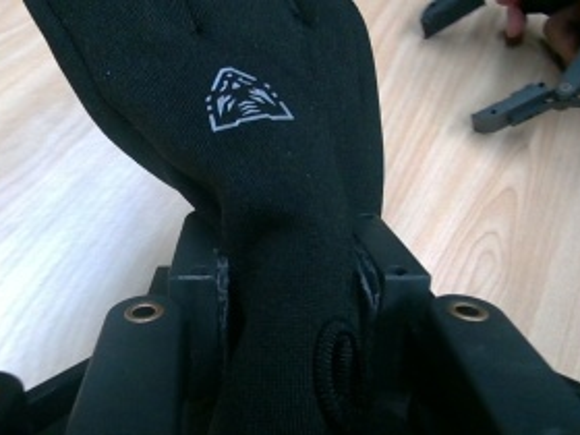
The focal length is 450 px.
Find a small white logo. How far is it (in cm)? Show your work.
Position in the image: (247, 100)
Edge pixels: (205, 102), (272, 91)
Size in the image = √((272 - 205)² + (102 - 91)²) = 68 px
True size ≈ 1.5 cm
Distance from the camera = focal length · true size / size in the image = 450 · 1.5 / 68 = 9.9 cm
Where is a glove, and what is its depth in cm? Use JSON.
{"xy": [264, 156], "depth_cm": 9.1}
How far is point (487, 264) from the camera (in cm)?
24.7
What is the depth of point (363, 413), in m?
0.08
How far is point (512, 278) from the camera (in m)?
0.25
